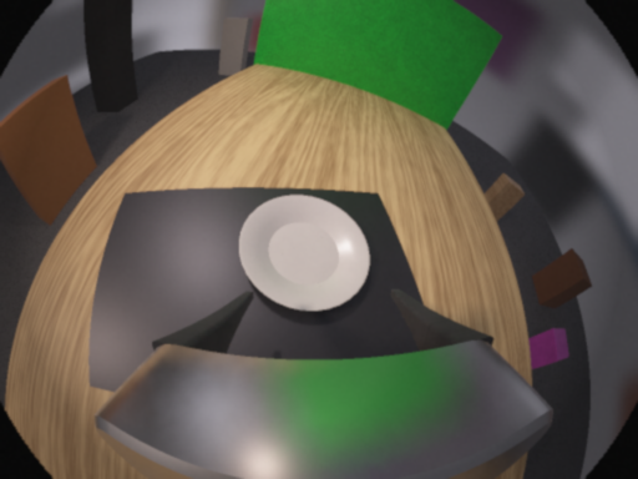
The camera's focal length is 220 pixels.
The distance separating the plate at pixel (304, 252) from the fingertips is 10.9 cm.
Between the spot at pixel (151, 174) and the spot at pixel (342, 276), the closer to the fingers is the spot at pixel (342, 276).
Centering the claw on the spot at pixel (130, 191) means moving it 29.0 cm to the left and 9.7 cm up.
